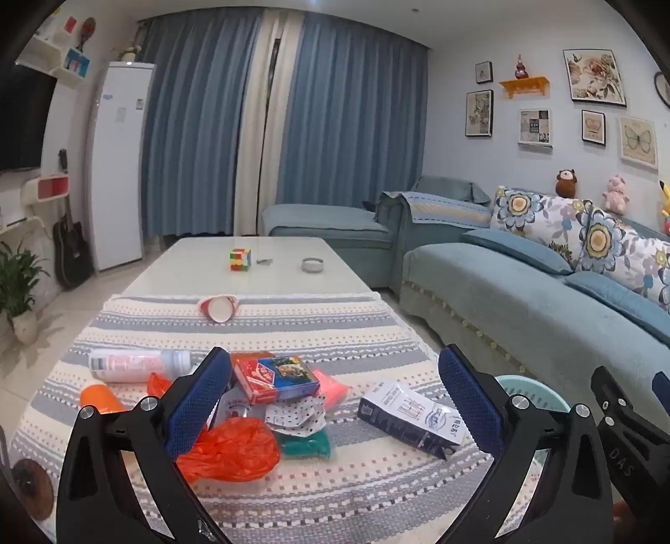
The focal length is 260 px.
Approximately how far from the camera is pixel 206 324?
44.8 cm

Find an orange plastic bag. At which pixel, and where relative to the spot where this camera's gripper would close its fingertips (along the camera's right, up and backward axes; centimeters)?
(235,452), offset (-8.1, -10.8, -3.3)

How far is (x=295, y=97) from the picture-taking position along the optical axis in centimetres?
192.7

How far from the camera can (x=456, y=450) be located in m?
0.228

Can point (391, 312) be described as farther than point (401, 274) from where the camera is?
No

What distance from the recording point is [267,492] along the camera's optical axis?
17.8 cm

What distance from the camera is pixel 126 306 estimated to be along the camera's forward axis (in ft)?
1.463

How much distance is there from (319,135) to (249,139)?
0.634 metres

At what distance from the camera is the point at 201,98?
1.648 m

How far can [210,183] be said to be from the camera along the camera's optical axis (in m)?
1.964

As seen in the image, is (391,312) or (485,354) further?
(485,354)

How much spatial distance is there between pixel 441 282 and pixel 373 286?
0.544 meters

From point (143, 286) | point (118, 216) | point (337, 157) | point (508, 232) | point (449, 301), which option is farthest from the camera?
point (337, 157)

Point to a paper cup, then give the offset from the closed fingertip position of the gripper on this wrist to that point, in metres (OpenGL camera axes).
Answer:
[220,308], offset (-0.221, -0.025, -0.331)

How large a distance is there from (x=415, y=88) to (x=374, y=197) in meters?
1.378

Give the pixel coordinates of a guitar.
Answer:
(71,251)

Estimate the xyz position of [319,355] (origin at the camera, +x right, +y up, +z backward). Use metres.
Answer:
(-0.025, -0.127, -0.405)

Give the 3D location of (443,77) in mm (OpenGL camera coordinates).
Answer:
(1128, 2079, -1898)

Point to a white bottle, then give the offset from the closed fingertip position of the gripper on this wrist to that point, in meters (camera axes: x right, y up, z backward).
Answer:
(138,364), offset (-0.262, -0.082, -0.126)

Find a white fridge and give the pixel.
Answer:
[119, 168]

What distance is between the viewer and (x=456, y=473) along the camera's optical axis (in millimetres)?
202

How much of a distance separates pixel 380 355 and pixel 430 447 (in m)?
0.203

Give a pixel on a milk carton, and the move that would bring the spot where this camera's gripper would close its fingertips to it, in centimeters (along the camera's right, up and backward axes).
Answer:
(412,419), offset (8.7, -12.5, -11.9)
